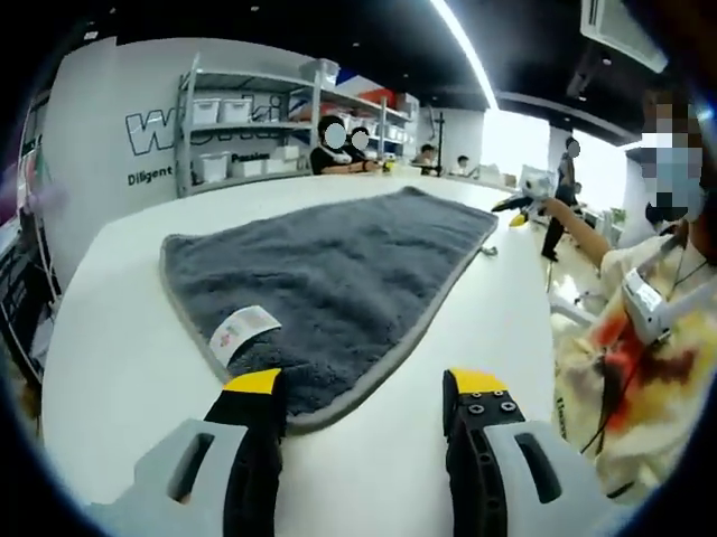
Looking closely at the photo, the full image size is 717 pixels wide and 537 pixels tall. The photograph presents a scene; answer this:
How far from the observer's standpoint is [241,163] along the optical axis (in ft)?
6.64

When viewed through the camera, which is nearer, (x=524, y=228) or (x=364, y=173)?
(x=524, y=228)

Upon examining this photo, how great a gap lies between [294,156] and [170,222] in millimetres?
2335

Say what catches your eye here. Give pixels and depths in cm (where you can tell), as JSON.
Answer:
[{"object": "dark grey towel", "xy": [336, 280], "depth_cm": 20.7}, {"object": "cream garment", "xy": [639, 336]}, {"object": "white label", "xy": [242, 331], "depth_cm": 13.7}, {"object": "white table", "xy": [112, 336]}]

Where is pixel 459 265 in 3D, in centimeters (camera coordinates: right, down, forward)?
(11.4, -0.3, 26.5)

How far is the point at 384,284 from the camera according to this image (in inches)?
8.31

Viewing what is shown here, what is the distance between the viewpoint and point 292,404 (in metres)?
0.11

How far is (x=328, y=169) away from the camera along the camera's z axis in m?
1.54

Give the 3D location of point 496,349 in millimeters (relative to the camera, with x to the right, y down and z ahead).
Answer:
(101, 61, 151)

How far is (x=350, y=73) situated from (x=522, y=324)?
15.457 feet

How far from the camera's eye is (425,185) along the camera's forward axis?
1172 mm

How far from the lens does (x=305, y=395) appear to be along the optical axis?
10.9cm

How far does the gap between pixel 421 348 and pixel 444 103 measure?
260.33 inches

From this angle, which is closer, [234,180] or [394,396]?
[394,396]

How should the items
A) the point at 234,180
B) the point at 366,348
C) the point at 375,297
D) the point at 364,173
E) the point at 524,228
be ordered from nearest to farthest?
the point at 366,348 → the point at 375,297 → the point at 524,228 → the point at 364,173 → the point at 234,180

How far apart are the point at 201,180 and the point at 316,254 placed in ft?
7.56

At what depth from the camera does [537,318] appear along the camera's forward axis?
7.18 inches

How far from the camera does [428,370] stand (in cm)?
13.6
